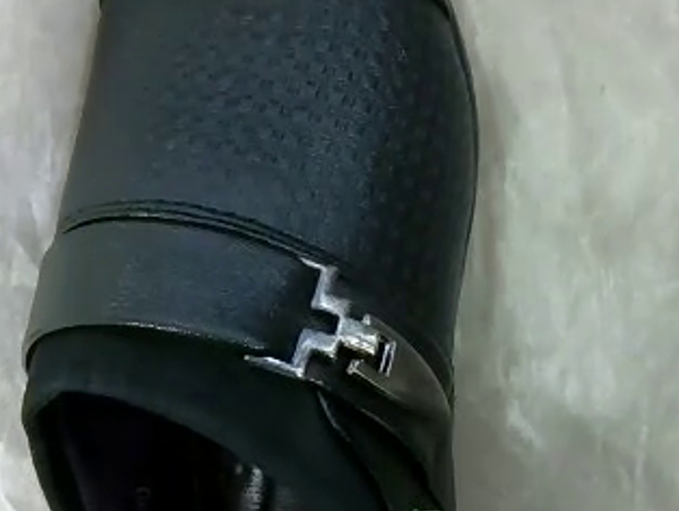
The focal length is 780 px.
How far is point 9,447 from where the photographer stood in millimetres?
172

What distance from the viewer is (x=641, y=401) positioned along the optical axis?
0.779 feet

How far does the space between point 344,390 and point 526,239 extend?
0.443ft

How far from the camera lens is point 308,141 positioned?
0.14m

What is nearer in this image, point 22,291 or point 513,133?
point 22,291

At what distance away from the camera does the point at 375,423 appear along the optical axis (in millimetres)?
127

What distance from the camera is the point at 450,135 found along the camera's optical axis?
15.7 cm

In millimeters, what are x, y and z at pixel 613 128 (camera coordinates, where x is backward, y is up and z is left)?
(-231, 40, -83)

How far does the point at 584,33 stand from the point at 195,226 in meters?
0.15

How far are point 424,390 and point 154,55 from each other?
0.08 m

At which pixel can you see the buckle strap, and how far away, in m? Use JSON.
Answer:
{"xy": [342, 332], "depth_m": 0.128}

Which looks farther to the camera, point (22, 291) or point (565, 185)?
point (565, 185)

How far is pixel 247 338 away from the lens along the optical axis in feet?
0.39

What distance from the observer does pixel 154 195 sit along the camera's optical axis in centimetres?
13.1

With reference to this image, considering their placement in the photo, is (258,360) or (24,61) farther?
(24,61)

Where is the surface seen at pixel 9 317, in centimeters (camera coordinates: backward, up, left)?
(-17.1, -1.3, 7.6)

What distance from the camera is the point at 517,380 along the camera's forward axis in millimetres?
250

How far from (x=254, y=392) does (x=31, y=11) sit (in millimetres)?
119
